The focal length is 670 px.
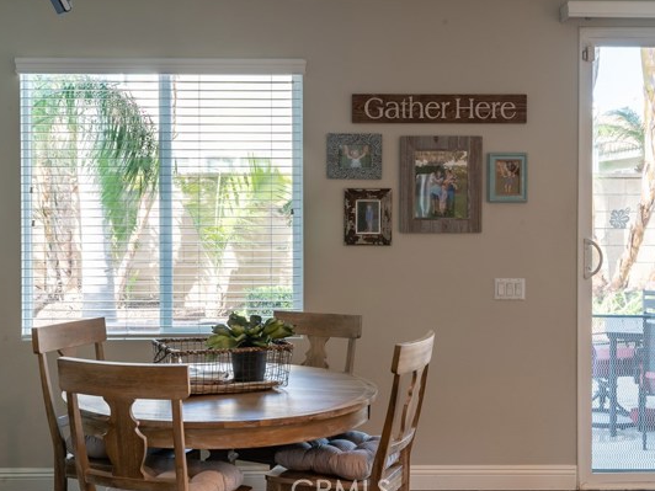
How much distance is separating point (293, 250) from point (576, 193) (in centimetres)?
148

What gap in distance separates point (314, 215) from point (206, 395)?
1344mm

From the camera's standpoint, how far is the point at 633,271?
344cm

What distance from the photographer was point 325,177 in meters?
3.41

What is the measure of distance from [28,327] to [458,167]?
91.9 inches

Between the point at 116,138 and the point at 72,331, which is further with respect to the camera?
the point at 116,138

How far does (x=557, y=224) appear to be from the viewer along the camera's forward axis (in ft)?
11.2

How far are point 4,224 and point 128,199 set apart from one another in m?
0.63

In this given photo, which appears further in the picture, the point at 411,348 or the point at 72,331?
the point at 72,331

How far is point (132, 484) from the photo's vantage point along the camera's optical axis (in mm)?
2008

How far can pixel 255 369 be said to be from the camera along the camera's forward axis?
2414 millimetres

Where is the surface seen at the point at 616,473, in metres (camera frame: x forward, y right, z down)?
(3.42, 1.48, 1.17)

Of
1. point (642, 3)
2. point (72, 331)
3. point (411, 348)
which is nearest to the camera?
point (411, 348)

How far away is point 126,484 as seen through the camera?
202 cm

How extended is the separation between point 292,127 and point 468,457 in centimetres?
192

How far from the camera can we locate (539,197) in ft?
11.2

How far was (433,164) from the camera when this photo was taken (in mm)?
3389

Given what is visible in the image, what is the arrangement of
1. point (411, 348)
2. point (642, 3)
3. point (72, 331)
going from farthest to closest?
1. point (642, 3)
2. point (72, 331)
3. point (411, 348)

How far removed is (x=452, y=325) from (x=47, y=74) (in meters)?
2.42

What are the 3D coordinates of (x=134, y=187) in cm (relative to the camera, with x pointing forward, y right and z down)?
(346, -99, -30)

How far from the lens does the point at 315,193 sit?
11.2 feet

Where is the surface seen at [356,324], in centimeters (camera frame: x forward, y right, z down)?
(297, 13, 35)
